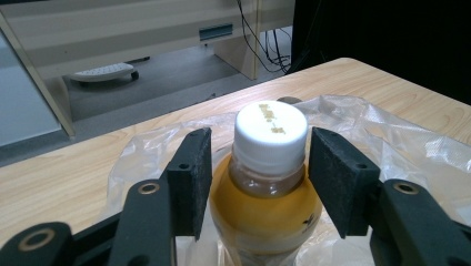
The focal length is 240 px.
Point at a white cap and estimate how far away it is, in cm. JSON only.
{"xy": [270, 134], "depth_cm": 7.6}
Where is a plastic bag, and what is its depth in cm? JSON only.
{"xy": [418, 156], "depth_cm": 22.7}
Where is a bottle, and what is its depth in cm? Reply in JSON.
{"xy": [266, 205], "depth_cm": 8.6}
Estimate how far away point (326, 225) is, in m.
0.228
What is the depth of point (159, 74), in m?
1.769
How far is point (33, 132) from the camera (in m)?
1.152
